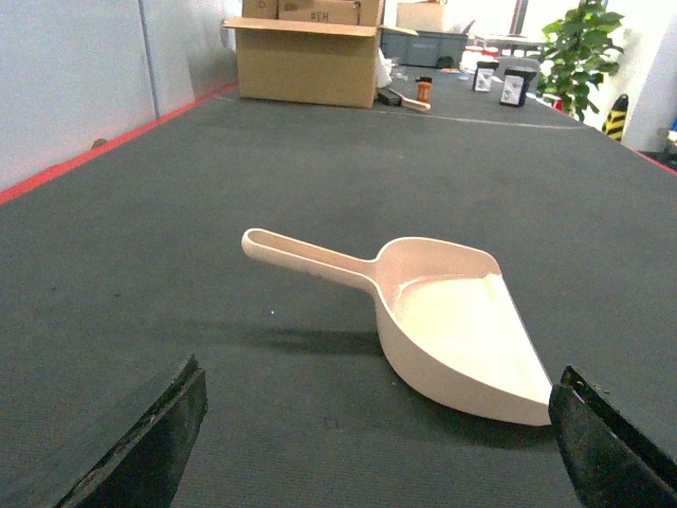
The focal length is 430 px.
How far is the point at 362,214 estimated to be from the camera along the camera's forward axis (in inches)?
27.58

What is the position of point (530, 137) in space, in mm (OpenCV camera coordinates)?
(518, -360, 1209)

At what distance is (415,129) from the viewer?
1.28 m

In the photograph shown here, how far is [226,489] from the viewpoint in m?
0.28

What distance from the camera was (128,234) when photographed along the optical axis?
1.937 ft

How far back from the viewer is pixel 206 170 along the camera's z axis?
0.88 meters

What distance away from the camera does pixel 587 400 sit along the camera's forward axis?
0.09m

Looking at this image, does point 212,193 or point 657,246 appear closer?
point 657,246

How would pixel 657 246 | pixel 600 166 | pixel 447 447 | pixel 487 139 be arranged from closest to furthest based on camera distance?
pixel 447 447 → pixel 657 246 → pixel 600 166 → pixel 487 139

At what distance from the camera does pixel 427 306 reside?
0.46m

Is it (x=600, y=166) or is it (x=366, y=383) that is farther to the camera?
(x=600, y=166)

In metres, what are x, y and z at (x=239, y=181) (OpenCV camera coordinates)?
(-0.215, -0.159, 0.830)

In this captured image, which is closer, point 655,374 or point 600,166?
point 655,374

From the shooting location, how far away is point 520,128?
130.0 centimetres

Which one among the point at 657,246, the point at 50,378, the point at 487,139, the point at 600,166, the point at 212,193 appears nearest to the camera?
the point at 50,378

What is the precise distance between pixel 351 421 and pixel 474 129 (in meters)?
1.15

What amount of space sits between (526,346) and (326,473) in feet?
0.72

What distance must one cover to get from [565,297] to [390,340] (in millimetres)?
251

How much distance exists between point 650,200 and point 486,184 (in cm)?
29.9

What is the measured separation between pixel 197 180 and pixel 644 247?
0.77 metres

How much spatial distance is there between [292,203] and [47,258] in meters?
0.36

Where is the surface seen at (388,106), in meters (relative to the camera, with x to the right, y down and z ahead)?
(0.150, -0.599, 1.620)

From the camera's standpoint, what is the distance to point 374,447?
0.31 meters
